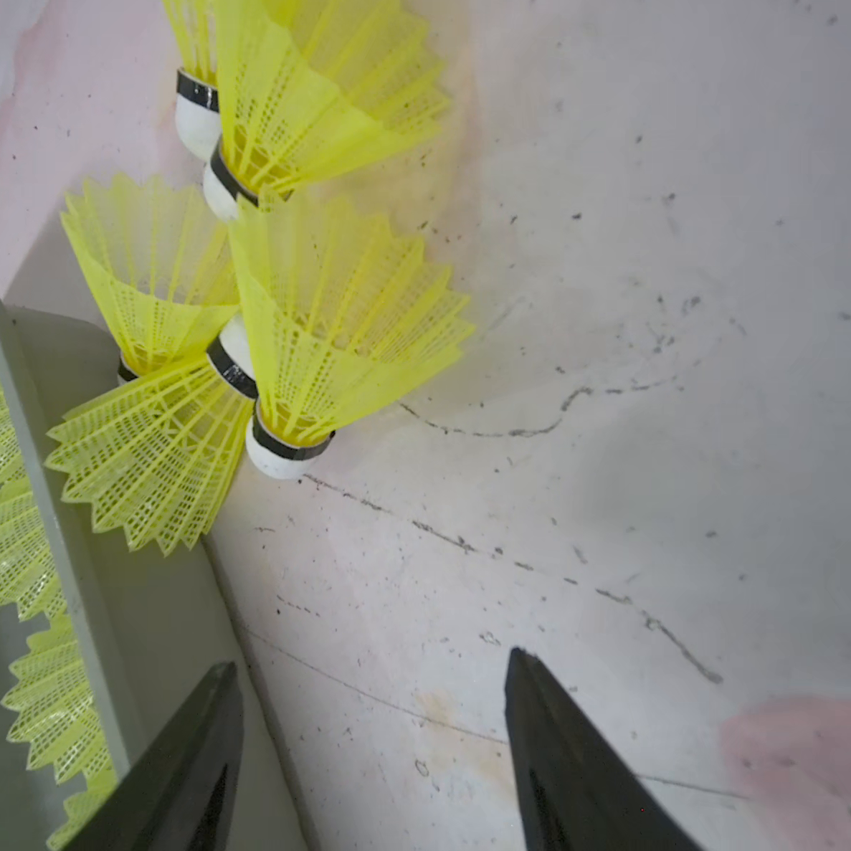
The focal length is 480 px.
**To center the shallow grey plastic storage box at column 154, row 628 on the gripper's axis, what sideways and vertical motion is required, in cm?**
7.2 centimeters left, 4.3 centimeters down

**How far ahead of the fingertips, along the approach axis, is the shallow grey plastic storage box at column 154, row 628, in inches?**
2.0 inches

